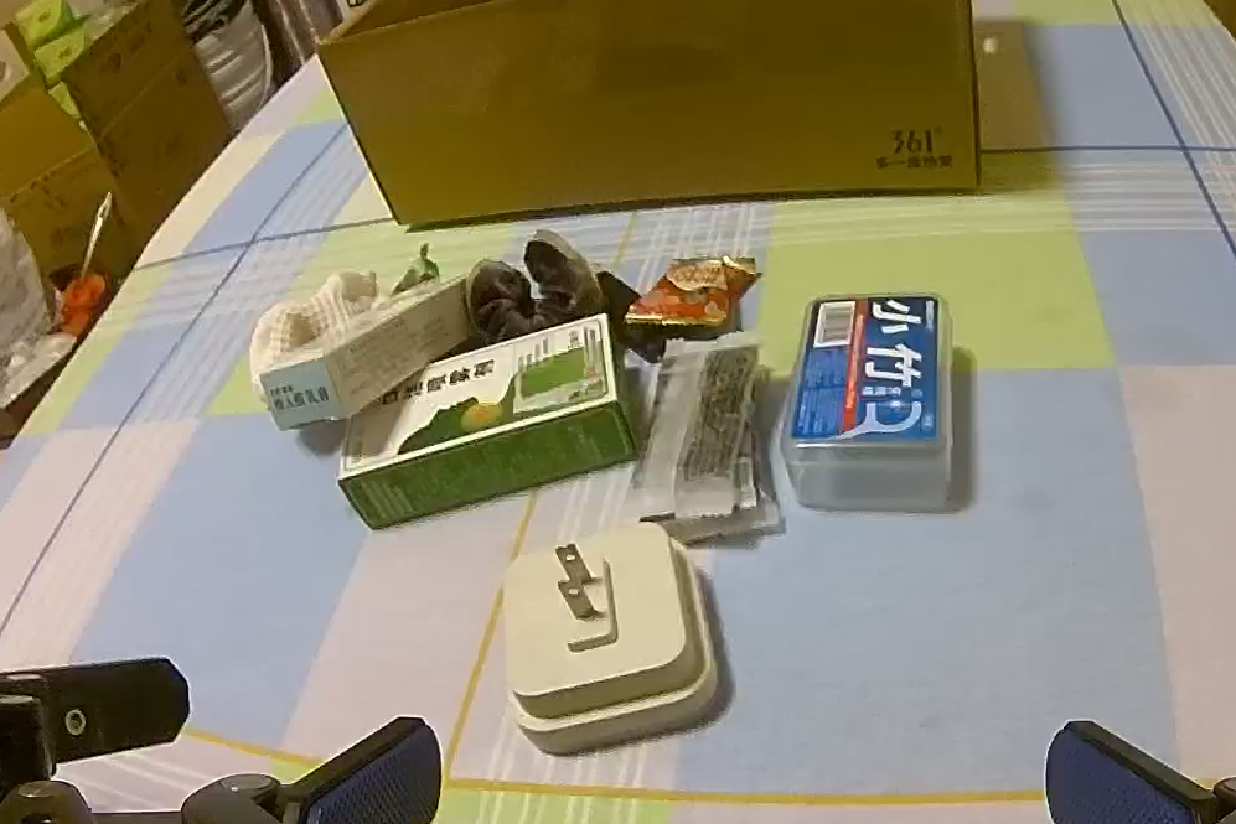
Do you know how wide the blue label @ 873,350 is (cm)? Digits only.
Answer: 5.0
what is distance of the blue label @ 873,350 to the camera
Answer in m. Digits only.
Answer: 0.326
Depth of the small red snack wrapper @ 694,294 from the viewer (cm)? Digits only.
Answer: 38.6
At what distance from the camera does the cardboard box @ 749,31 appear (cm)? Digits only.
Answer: 38.6
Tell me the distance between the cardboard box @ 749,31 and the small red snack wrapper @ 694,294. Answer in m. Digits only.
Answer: 0.129
